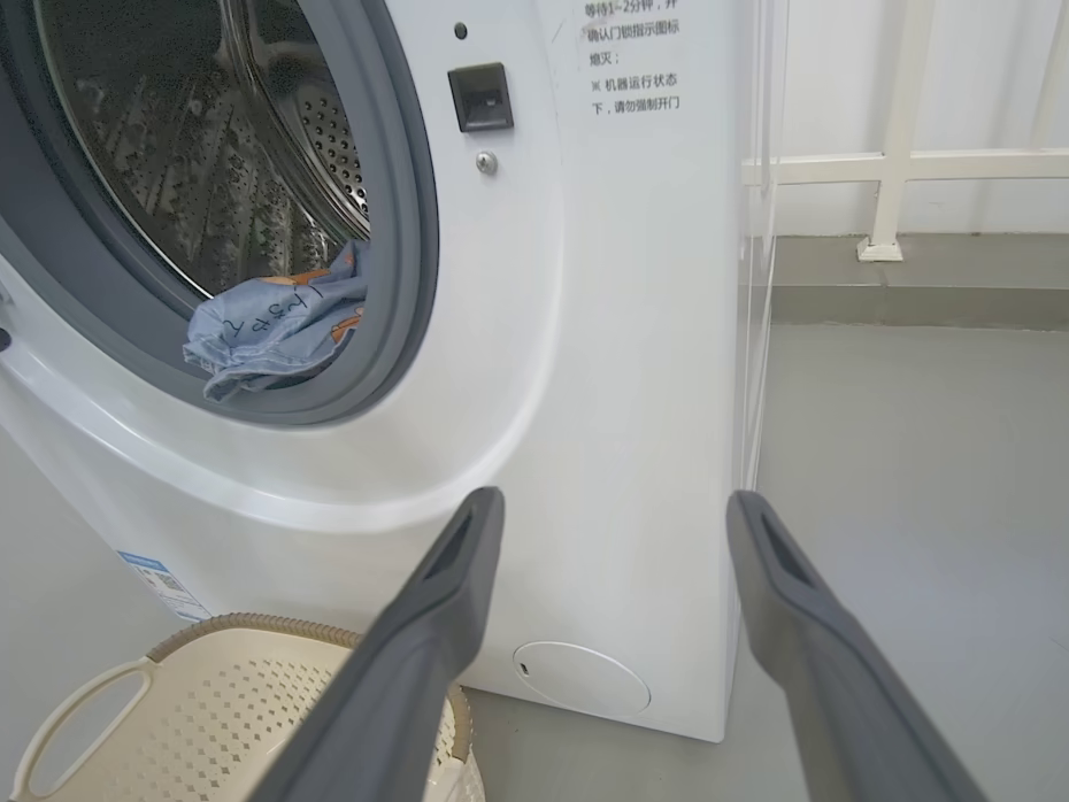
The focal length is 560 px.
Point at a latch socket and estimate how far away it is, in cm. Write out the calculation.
Position in the image: (479, 95)
Opposite edges: (454, 103), (509, 94)
Size in pixels = sqrt((509 - 454)**2 + (103 - 94)**2) = 56 px
True size ~ 2.1 cm
Distance from the camera = focal length * true size / size in pixels = 560 * 2.1 / 56 = 21.0 cm
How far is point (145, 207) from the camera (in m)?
0.399
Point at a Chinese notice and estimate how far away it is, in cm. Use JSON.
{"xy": [636, 67], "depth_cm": 16.8}
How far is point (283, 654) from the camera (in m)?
0.430
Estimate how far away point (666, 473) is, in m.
0.262
